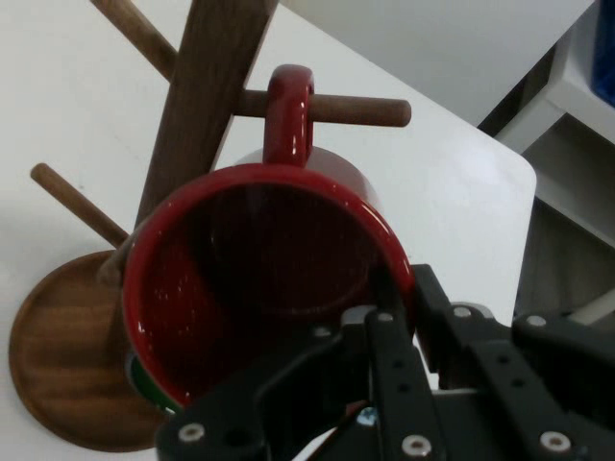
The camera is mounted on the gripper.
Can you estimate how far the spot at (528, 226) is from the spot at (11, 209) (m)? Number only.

0.526

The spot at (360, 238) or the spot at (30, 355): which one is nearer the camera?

spot at (360, 238)

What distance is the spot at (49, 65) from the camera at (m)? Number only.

0.512

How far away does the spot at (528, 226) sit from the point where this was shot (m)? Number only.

0.669

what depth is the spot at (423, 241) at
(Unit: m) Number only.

0.590

